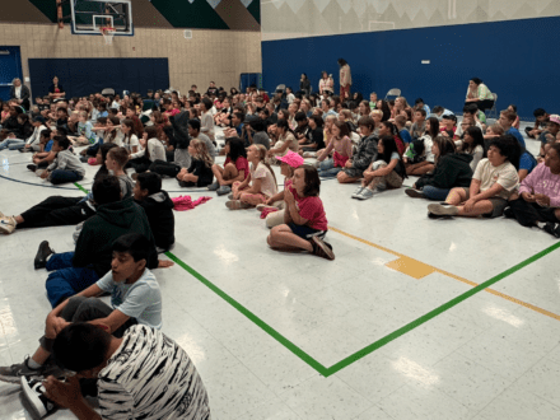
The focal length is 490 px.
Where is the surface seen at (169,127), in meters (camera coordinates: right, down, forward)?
(-2.47, -1.84, 11.01)

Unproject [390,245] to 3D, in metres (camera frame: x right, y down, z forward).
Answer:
(1.28, 0.41, 5.70)

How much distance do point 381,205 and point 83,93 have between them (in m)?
19.9

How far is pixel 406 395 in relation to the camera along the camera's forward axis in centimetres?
308

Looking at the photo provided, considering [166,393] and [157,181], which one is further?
[157,181]

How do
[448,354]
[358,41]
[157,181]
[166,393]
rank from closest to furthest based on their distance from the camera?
1. [166,393]
2. [448,354]
3. [157,181]
4. [358,41]

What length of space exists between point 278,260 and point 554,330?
2633 mm

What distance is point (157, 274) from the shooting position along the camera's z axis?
492cm

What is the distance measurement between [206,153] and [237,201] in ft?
6.20

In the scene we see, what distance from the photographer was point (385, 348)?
359 cm

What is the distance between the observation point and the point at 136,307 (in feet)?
10.2

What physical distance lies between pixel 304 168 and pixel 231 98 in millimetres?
17330

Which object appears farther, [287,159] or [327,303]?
[287,159]

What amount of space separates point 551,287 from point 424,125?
5886 mm

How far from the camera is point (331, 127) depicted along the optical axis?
9284 millimetres

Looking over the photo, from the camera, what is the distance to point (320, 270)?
500 centimetres

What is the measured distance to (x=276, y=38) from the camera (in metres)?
24.9

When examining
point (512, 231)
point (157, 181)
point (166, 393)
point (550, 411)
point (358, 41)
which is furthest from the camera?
point (358, 41)

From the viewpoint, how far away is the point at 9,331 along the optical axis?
386 cm

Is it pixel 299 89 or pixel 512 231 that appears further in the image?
pixel 299 89

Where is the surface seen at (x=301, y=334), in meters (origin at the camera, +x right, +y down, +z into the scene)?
(0.16, 0.96, 3.80)

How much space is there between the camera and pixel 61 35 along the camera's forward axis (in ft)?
72.1

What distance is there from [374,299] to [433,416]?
1517mm
